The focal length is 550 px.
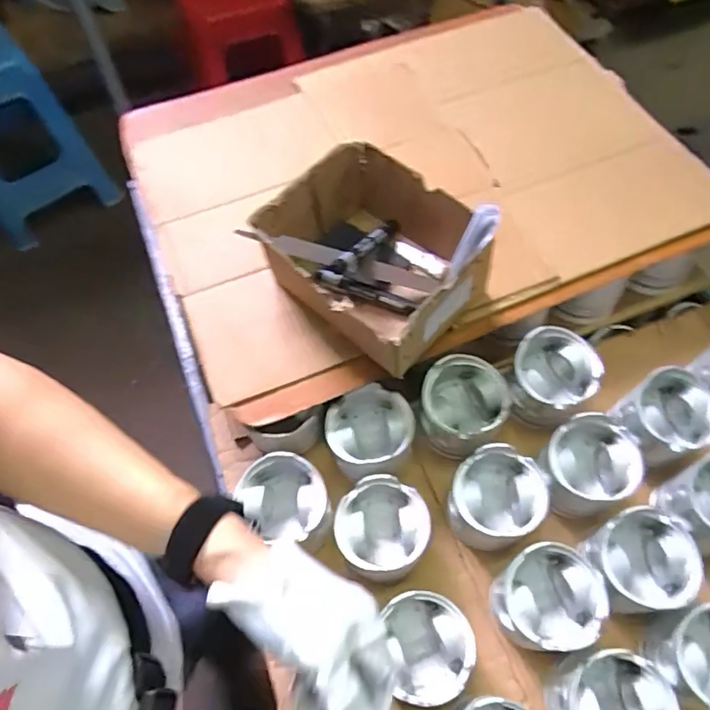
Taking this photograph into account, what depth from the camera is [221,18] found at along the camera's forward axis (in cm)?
167.7

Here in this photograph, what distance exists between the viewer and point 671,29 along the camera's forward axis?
220.7cm

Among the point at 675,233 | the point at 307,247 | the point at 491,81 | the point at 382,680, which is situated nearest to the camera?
the point at 382,680

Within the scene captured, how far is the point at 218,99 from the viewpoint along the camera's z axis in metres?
0.818

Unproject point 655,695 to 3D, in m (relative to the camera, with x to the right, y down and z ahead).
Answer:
(0.264, 0.298, 0.448)

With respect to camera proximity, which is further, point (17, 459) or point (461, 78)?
point (461, 78)

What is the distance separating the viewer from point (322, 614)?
1.034 ft

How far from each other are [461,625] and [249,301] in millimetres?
407

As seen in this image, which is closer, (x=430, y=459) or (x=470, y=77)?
(x=430, y=459)

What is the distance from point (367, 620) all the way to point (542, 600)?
28.1cm

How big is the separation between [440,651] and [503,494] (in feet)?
0.572

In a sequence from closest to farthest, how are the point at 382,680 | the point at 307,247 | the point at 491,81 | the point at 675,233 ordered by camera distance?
the point at 382,680 < the point at 307,247 < the point at 675,233 < the point at 491,81

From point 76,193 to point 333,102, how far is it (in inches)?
45.69

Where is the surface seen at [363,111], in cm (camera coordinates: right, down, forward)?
(1.3, -33.2, 78.2)

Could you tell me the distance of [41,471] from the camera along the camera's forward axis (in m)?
0.340

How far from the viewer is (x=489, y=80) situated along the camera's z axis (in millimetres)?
807

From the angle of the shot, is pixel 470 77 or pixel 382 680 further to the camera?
pixel 470 77

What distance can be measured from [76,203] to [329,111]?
1.236 metres

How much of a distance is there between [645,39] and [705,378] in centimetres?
215.1

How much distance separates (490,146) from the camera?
72.4cm

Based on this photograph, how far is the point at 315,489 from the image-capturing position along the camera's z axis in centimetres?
56.0

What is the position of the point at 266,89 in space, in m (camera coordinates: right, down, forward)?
(-0.123, -0.369, 0.808)

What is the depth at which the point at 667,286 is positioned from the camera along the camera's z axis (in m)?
0.729
